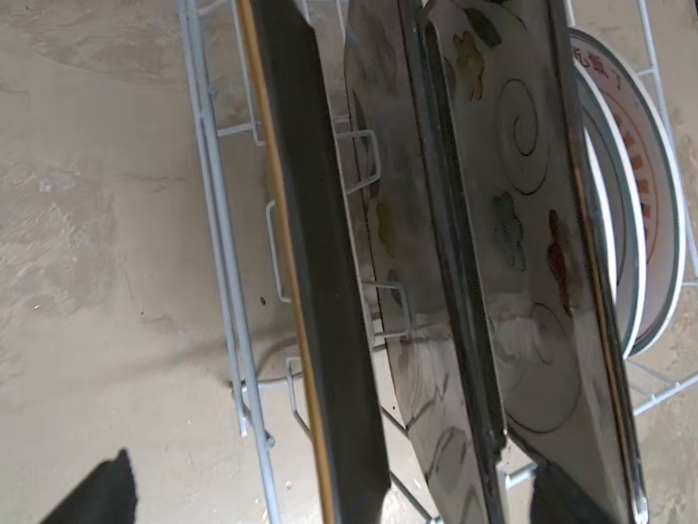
(1) What depth does the camera see the spot at pixel column 221, row 515 at? [centimeters] Digits only.
Solution: 32.6
(2) what is distance of the spot at pixel column 567, row 481 to the camera
[centimeters] Digits only.
Solution: 9.6
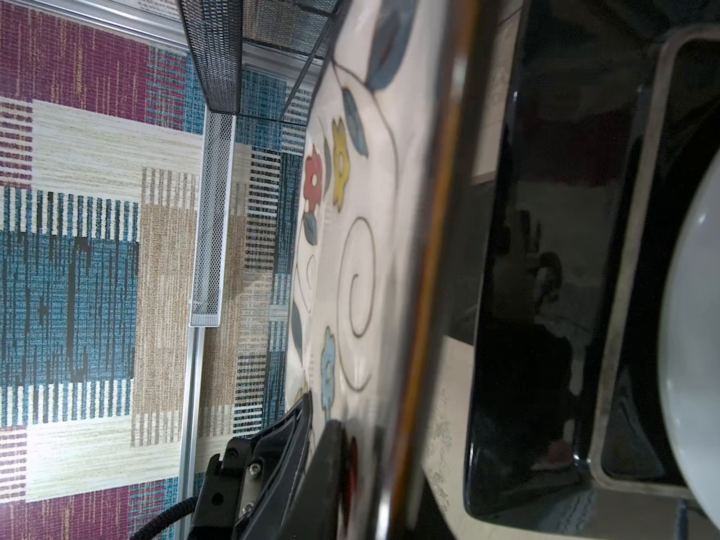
(3) What depth does the camera see the spot at pixel column 617, row 314 at? [centimeters] Digits only.
Solution: 10.0
(4) what is distance of the spot at pixel column 552, row 308 to the camera
[centimeters] Digits only.
Solution: 10.8
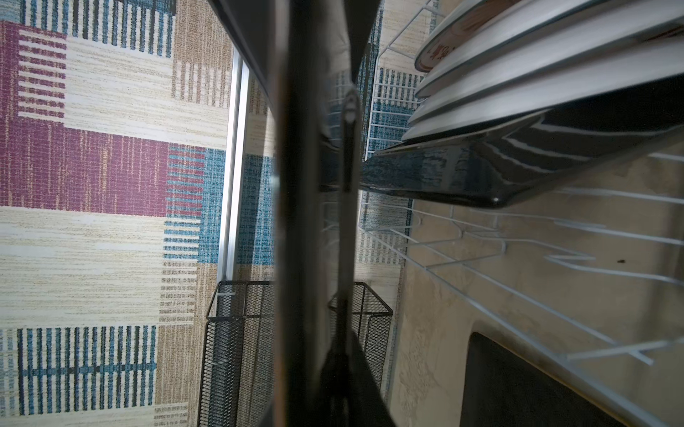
(5) What depth does the camera see the spot at pixel column 90, row 331 at? [centimeters] Digits only.
Solution: 44.5
(6) what is distance of the spot at pixel column 218, row 67 to the camera
[centimeters] Digits only.
Solution: 45.8
